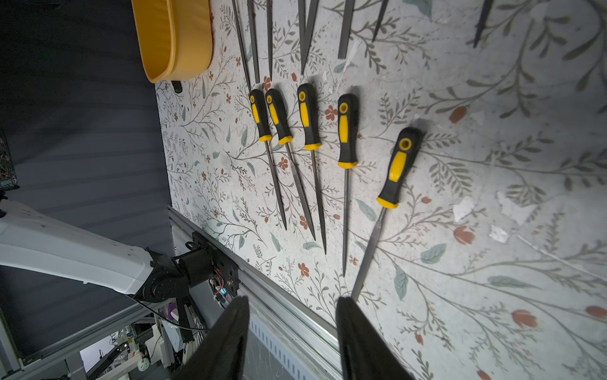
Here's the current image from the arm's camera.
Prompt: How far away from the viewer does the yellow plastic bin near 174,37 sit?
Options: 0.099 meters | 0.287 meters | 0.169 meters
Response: 0.287 meters

